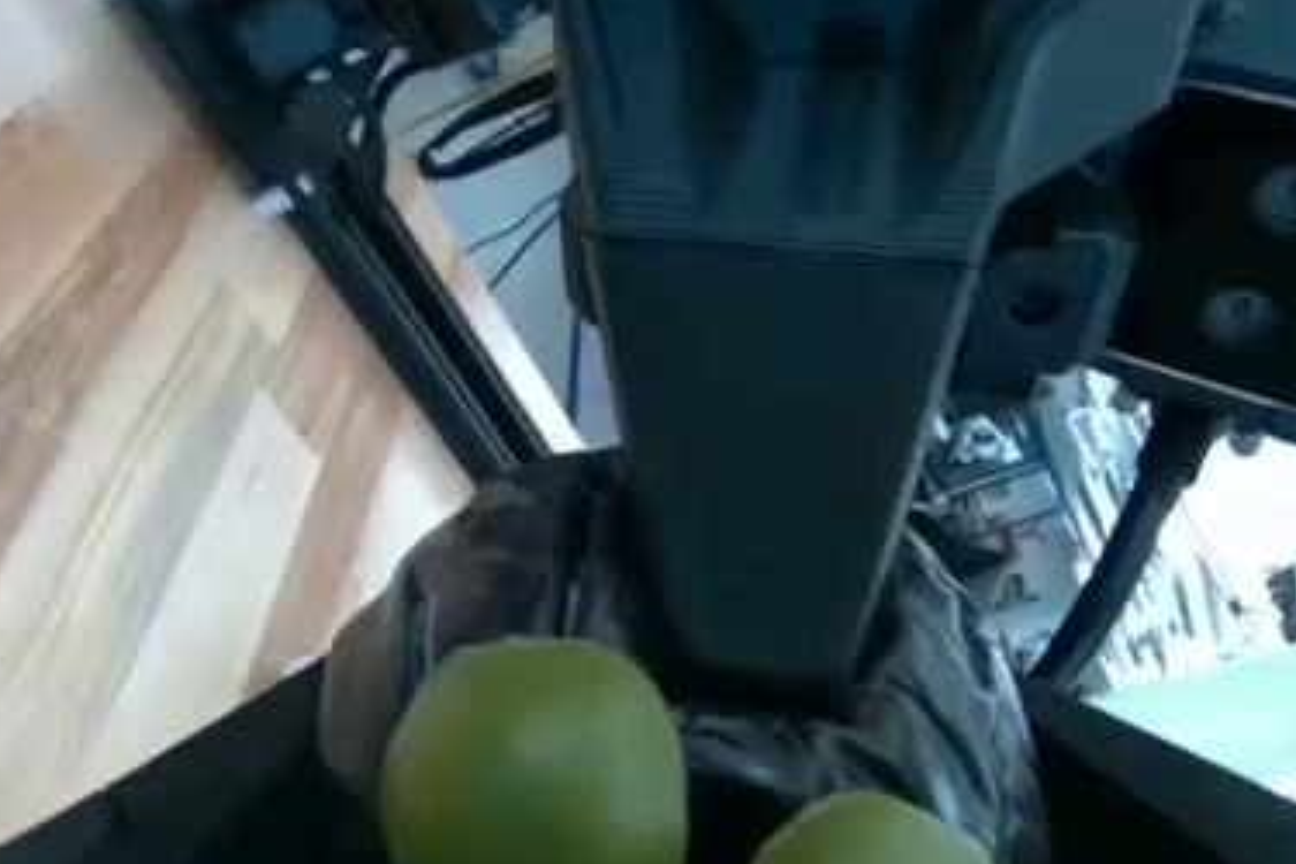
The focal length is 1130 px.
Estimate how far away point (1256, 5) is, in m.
0.148
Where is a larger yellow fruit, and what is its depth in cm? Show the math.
Position in the image: (533, 758)
Edges: (381, 812), (682, 812)
Span in the image = 682 - 381 = 301 px
Physical span: about 1.9 cm
Depth = focal length * physical span / span in the image = 1130 * 1.9 / 301 = 7.1 cm
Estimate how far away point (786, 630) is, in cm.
7.9
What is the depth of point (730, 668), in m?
0.080
